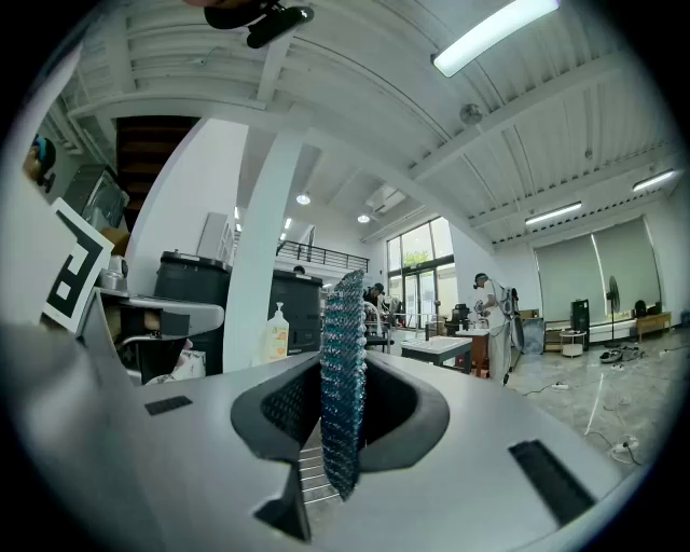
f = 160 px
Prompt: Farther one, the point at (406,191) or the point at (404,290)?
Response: point at (404,290)

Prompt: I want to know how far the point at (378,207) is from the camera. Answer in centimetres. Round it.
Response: 605

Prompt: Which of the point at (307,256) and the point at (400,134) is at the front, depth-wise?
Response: point at (400,134)

